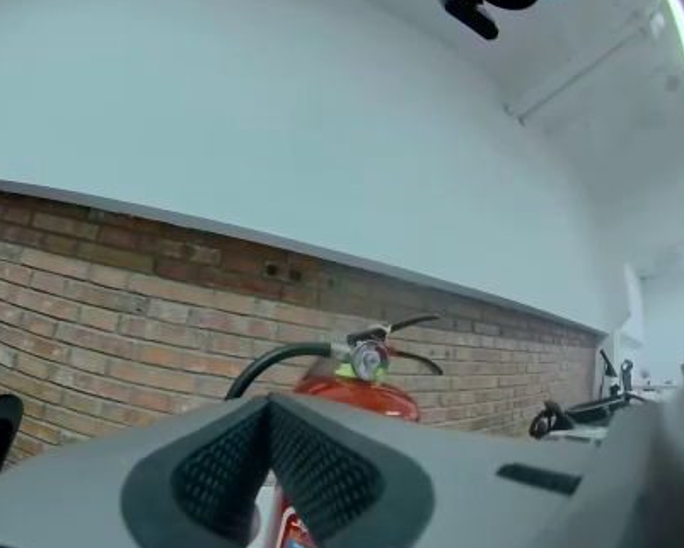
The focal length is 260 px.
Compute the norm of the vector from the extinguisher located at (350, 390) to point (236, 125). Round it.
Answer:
68cm.
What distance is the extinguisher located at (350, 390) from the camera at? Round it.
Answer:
22cm.
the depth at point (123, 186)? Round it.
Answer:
43cm.
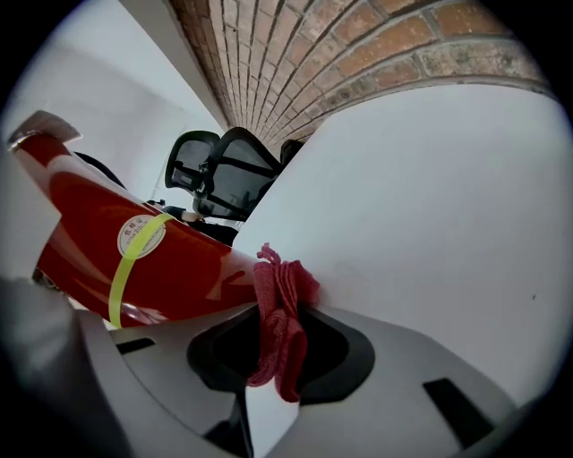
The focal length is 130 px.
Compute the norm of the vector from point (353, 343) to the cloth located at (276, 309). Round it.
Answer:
6cm.
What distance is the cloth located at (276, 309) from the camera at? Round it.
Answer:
9cm.
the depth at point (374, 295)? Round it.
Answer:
8cm.
